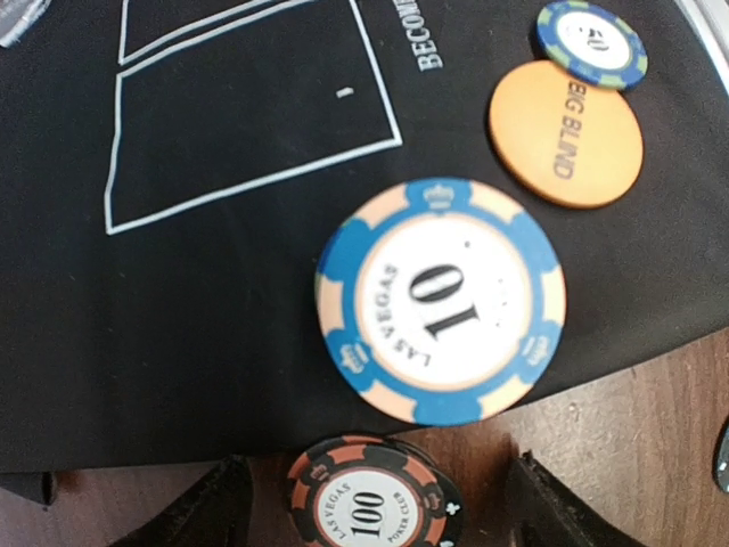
Query: How far should the end effector advance along its axis to be level with the orange disc? Roughly is fine.
Result: The orange disc: 4cm.
Query: The orange disc, relative to the gripper: left side or right side?
Result: I'd say right.
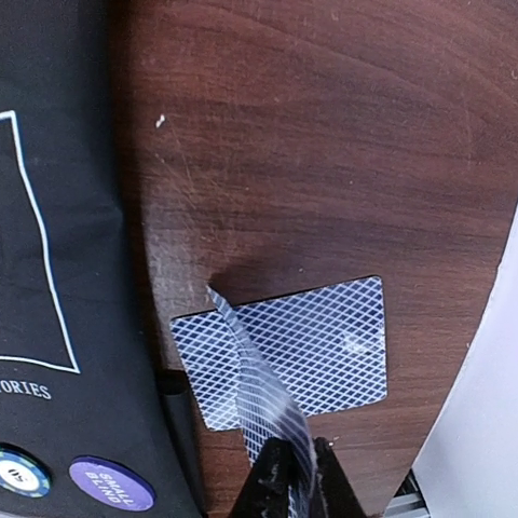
Query: The chip seen at (18, 474), relative to the gripper: left side or right side?
Result: I'd say left.
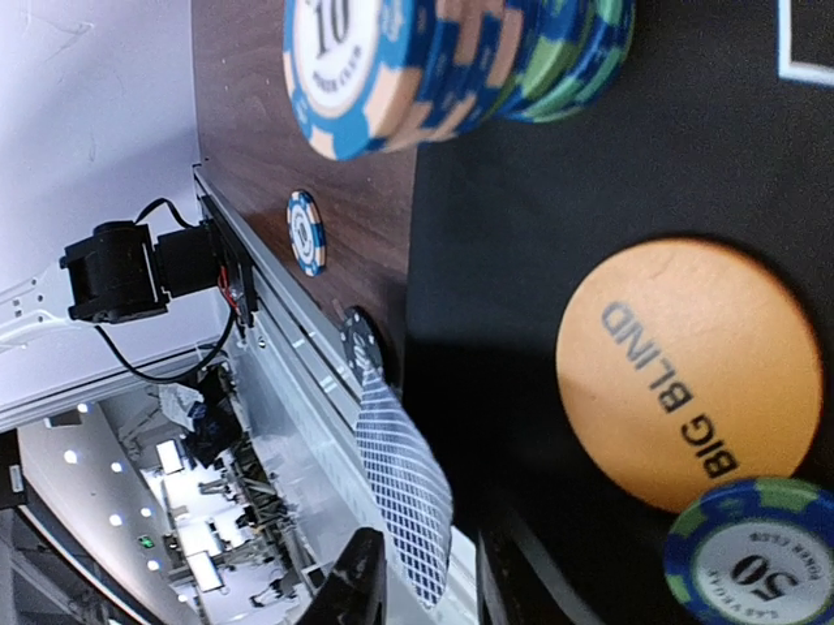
Query: The orange button disc, relative to the gripper: left side or right side?
Result: I'd say right.
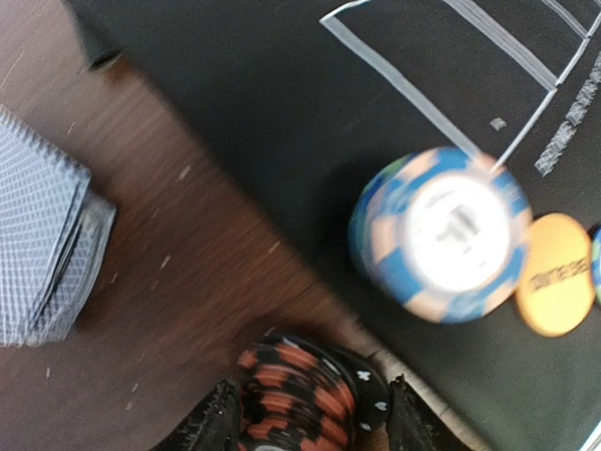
Query: The orange BIG BLIND button, relative to the gripper: left side or right side?
Result: I'd say right.
